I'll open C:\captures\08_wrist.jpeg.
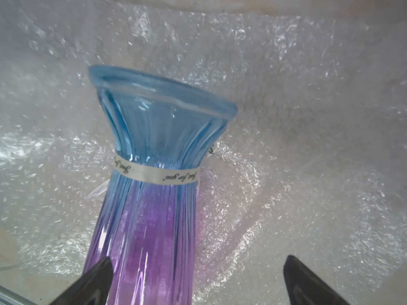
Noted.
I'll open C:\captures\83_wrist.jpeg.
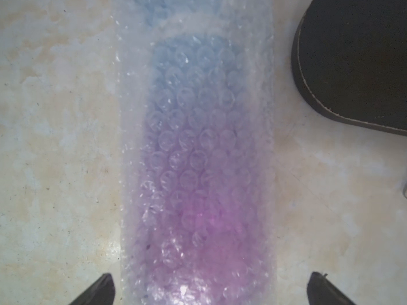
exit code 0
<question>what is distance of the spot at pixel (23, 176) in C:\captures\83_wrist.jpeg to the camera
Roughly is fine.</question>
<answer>around 231 millimeters</answer>
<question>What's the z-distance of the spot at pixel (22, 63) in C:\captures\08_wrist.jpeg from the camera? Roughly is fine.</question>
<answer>around 174 millimeters</answer>
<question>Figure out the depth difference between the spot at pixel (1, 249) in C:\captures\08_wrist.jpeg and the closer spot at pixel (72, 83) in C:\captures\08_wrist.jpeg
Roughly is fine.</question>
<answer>around 48 millimeters</answer>
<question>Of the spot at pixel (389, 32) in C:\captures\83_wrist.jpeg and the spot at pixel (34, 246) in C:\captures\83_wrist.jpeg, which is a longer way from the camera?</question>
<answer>the spot at pixel (34, 246) in C:\captures\83_wrist.jpeg</answer>
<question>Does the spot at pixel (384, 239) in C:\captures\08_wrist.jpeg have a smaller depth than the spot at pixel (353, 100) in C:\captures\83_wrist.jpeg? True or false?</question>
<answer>false</answer>
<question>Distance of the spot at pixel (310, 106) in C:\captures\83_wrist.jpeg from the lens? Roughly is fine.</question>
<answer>around 184 millimeters</answer>
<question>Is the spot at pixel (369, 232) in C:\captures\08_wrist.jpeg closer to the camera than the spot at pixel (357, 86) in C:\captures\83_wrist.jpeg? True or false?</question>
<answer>false</answer>
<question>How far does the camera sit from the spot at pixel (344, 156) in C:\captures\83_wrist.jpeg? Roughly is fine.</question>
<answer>around 181 millimeters</answer>
